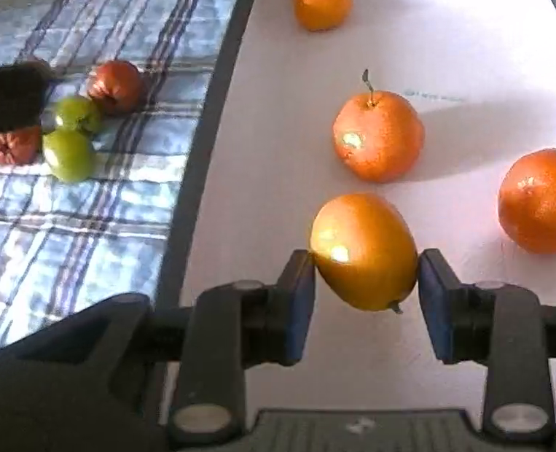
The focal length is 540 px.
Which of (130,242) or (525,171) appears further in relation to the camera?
(130,242)

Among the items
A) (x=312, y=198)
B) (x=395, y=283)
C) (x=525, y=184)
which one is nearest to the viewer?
(x=395, y=283)

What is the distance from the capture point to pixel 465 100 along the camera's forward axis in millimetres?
257

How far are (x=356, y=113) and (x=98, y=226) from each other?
13.8 centimetres

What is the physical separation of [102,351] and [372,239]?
7.9cm

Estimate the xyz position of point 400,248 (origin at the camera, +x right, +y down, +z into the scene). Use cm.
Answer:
(3.1, 0.6, 13.6)

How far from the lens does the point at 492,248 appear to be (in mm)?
206

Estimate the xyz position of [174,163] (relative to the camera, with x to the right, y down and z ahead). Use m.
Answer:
(-0.054, -0.031, 0.276)

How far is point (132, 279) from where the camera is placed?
0.766 ft

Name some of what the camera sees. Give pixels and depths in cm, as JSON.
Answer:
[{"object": "yellow-orange fruit", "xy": [364, 251], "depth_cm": 13.5}, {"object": "tray", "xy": [208, 120], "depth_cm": 23.1}]

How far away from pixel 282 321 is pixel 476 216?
0.147 m

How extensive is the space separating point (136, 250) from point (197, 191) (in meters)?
0.052

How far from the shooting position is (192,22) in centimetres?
34.7

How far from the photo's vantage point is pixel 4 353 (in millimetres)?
72

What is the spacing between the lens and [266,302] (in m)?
0.101

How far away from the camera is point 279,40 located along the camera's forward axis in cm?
30.6

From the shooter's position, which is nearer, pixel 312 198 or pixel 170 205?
pixel 312 198

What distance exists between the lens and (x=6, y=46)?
38.7cm
